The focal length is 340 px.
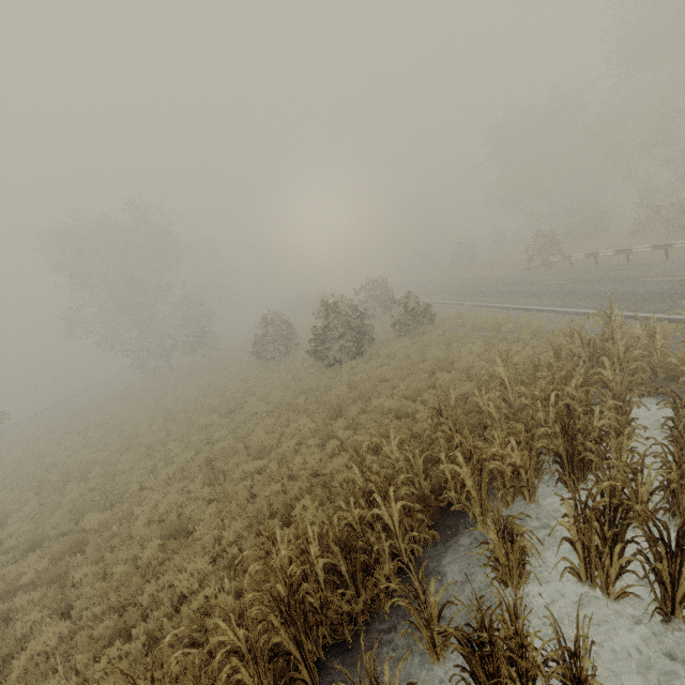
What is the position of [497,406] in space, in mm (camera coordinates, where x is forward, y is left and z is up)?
(8234, -3718, -1531)

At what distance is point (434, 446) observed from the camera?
8141 mm

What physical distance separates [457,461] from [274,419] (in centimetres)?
902

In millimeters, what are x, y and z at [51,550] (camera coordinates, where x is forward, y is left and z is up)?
(9586, 8133, -5826)

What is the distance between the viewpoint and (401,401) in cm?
1122

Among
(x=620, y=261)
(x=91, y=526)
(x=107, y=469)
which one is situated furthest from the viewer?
(x=620, y=261)

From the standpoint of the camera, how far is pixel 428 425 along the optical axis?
8.27 metres

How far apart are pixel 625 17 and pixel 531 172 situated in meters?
14.3

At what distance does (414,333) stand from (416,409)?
8722mm

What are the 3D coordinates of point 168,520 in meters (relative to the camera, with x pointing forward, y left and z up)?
(9.02, 4.58, -4.70)

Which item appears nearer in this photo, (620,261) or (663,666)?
(663,666)

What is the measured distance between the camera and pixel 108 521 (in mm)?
10102

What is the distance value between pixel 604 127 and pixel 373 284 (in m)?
23.5

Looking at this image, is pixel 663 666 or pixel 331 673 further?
pixel 331 673

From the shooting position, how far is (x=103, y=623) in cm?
642

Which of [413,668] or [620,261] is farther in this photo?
[620,261]

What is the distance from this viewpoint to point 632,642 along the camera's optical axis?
167 inches

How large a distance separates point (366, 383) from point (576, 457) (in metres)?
8.80

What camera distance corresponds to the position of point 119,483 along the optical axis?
505 inches

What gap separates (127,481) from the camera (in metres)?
12.6

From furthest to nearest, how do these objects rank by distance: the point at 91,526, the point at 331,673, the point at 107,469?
the point at 107,469
the point at 91,526
the point at 331,673

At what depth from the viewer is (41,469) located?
17281 mm

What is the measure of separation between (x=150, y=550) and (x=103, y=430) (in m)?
17.1
